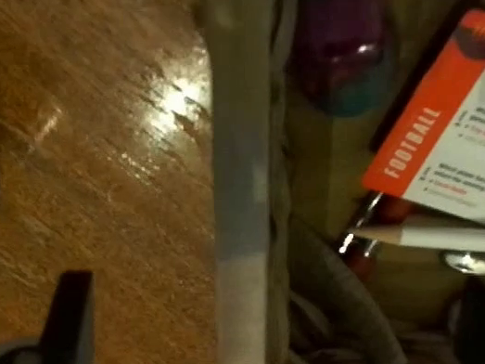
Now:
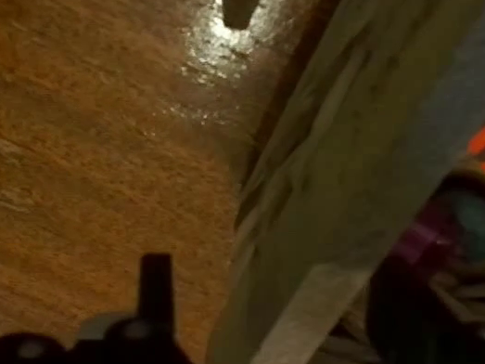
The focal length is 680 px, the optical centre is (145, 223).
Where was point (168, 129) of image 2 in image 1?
[194, 244]
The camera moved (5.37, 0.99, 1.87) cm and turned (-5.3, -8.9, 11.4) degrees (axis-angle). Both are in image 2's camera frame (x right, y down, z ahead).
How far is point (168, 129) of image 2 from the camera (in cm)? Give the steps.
Match in image 1: (194, 244)
Lens distortion: small
Without the rotation = (194, 244) rotated by (5.3, 8.9, -11.4) degrees = (299, 160)
Parallax in x = 299 - 168 = 131 px
Pixels from centre = 299 - 145 = 154 px
Depth = (focal length · move right - pixels from centre · move ahead) / parallax = (680 · 5.37 - 154 · 1.87) / 131 = (3651.6 - 287.98) / 131 = 3363.62 / 131 = 25.7 cm
